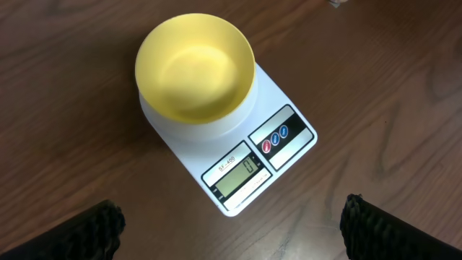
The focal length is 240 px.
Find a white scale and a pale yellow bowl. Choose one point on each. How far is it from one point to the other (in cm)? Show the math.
White scale: pixel (281, 137), depth: about 28.9 cm
Pale yellow bowl: pixel (195, 68), depth: about 27.6 cm
Offset in the image plane: about 13.2 cm
Depth offset = 28.9 - 27.6 = 1.3 cm
Total distance = sqrt(offset in the image plane^2 + depth offset^2) = sqrt(13.2^2 + 1.3^2) = 13.3 cm
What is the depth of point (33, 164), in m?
0.283
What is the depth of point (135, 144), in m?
0.295
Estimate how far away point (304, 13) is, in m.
0.353
